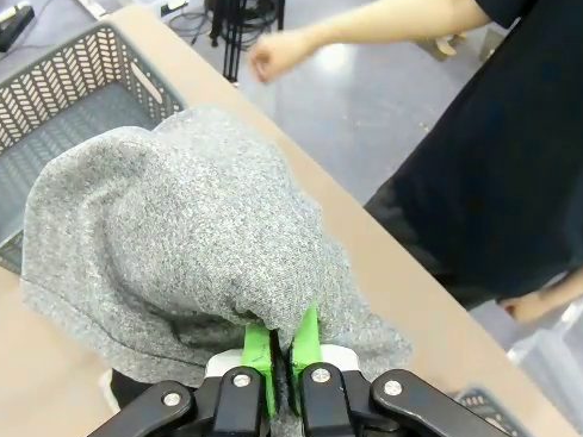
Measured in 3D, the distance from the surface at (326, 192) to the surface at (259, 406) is 53 centimetres.
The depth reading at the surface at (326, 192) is 61 centimetres.
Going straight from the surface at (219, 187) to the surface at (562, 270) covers 60 centimetres.
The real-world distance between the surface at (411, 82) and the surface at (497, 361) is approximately 160 centimetres.
